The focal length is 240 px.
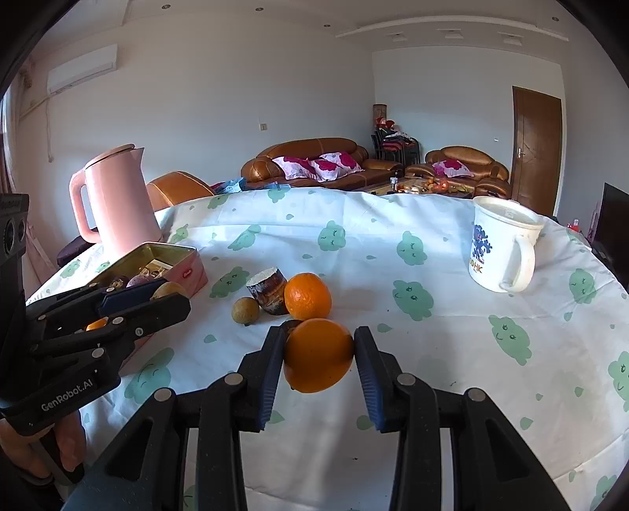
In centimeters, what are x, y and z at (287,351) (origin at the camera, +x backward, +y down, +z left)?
(-11.0, 3.8, 1.4)

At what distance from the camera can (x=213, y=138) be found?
86.26 inches

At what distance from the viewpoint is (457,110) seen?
275.9 cm

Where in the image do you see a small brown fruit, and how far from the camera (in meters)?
(245,309), 0.218 meters

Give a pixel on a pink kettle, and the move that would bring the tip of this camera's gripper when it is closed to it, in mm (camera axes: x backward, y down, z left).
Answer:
(118, 197), offset (-186, -172, 367)

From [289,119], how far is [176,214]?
2949 mm

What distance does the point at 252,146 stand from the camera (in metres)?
2.552

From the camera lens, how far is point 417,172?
2.950 m

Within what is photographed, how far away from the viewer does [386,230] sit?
13.80 inches

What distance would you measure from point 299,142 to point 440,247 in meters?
2.959

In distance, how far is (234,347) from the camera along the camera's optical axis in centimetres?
20.2

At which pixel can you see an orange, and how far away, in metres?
(317, 355), 0.106 metres

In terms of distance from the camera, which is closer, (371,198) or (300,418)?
(300,418)

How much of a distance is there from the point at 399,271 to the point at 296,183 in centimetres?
196.5

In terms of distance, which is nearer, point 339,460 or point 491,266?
point 339,460

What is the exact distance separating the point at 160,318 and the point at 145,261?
0.984ft

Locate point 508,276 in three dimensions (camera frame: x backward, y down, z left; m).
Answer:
(-0.215, 0.007, -0.221)

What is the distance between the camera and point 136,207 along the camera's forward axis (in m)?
0.353

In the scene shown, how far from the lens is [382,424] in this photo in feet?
0.211

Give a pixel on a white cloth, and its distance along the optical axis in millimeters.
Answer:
[393, 244], 343 millimeters

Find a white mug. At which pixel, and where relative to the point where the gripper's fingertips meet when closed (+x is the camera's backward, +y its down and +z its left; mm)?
(501,248), offset (-77, -61, -200)

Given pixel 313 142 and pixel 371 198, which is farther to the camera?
pixel 313 142
